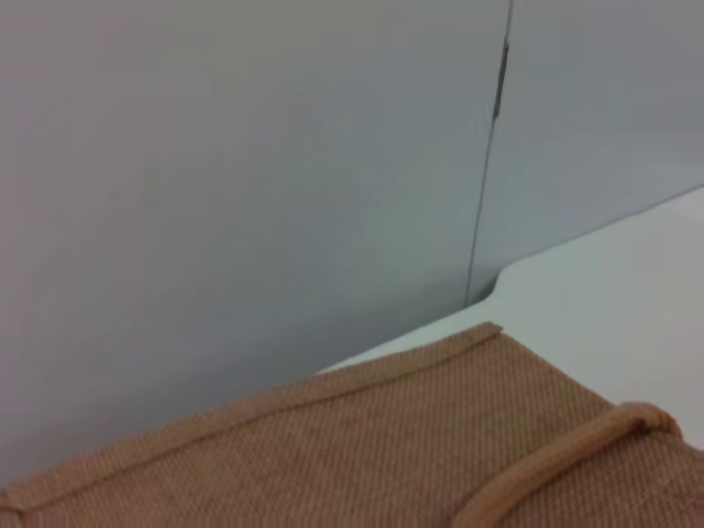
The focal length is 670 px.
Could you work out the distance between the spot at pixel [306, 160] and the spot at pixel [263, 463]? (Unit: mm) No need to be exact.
148 mm

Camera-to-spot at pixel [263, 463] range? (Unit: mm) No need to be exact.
267 mm

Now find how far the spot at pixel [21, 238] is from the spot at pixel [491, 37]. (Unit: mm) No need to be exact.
265 mm

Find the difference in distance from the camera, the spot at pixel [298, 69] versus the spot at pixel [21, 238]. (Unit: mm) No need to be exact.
44 mm

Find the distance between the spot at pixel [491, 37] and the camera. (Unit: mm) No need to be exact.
378 mm

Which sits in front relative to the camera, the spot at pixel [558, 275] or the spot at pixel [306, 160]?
The spot at pixel [306, 160]

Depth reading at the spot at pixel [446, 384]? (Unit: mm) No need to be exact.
323 mm

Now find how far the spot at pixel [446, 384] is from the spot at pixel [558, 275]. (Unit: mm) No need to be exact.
181 mm

